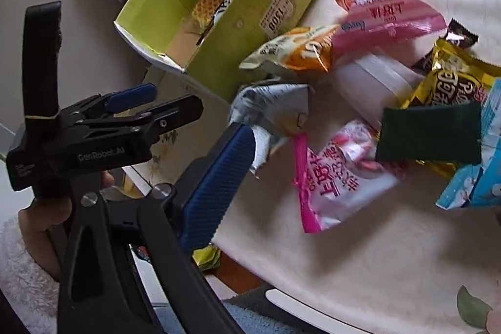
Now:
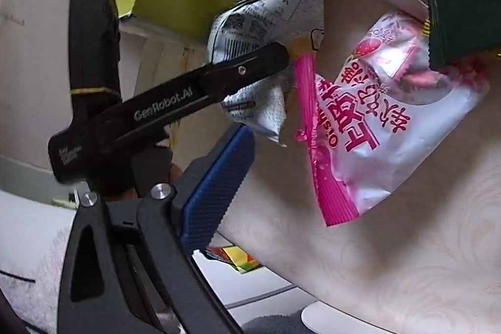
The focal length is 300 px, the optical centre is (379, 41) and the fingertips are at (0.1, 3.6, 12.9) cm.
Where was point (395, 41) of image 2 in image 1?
[358, 139]
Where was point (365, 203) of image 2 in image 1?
[325, 225]
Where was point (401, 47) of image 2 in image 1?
[361, 144]
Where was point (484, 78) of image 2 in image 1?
[404, 171]
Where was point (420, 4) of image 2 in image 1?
[377, 122]
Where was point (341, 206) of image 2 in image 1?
[312, 224]
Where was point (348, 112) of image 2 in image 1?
[325, 174]
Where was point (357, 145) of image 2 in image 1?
[327, 193]
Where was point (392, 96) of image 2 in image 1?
[351, 170]
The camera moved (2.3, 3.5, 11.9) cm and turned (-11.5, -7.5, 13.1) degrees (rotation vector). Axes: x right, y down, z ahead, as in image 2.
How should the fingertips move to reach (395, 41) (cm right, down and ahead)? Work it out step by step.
Match in image 1: (358, 139)
Lens distortion: too large to triangulate
Depth by eye ≈ 16.6 cm
Right of the camera = (x - centre x) · depth / focal length = (395 - 379) · 16.6 / 300 = 0.9 cm
Down from the camera = (y - centre y) · depth / focal length = (41 - 41) · 16.6 / 300 = 0.0 cm
Offset = (right, down, depth) - fingertips = (0.9, 0.0, 16.6) - (0.1, 3.6, 12.9) = (0.8, -3.6, 3.7) cm
Would the fingertips close on that exact spot? no
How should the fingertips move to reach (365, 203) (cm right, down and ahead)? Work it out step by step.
Match in image 1: (325, 225)
Lens distortion: too large to triangulate
Depth by eye ≈ 13.0 cm
Right of the camera ≈ -0.7 cm
Down from the camera ≈ 7.8 cm
Offset = (right, down, depth) - fingertips = (-0.7, 7.8, 13.0) - (0.1, 3.6, 12.9) = (-0.8, 4.2, 0.1) cm
Would the fingertips close on that exact spot? no
